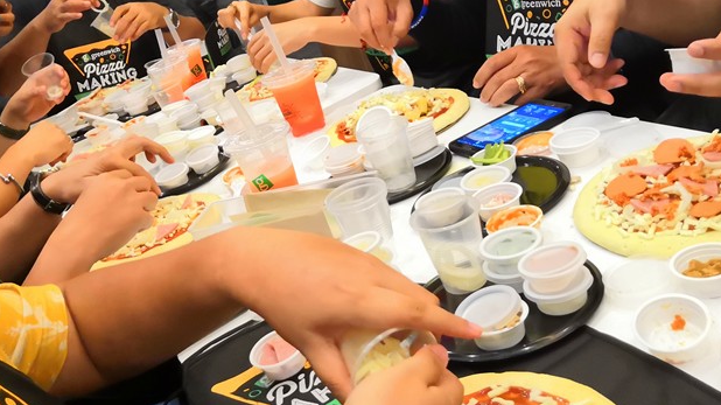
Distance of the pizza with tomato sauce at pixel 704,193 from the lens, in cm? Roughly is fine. 87
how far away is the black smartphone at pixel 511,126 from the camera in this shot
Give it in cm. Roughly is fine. 117
